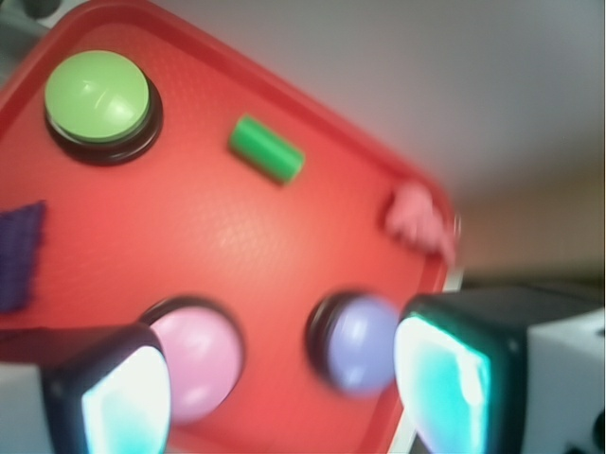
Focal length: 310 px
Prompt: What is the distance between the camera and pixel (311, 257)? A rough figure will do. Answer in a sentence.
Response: Measured from the camera, pixel (311, 257) is 28 cm away.

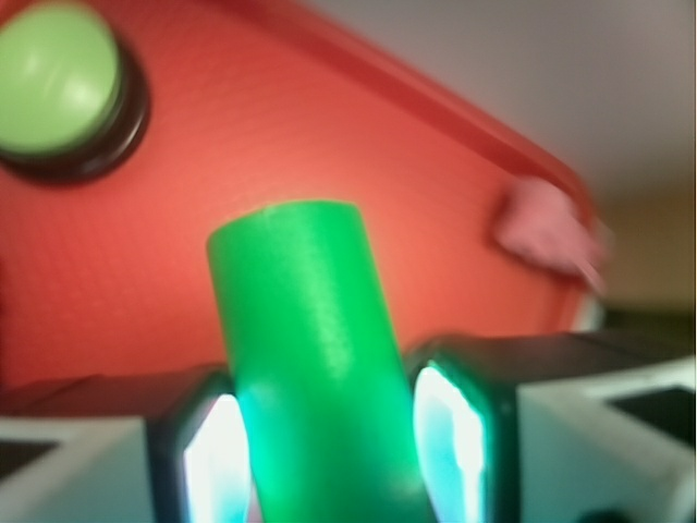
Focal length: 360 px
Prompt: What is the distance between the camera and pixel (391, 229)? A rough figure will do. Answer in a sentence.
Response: Measured from the camera, pixel (391, 229) is 22 cm away.

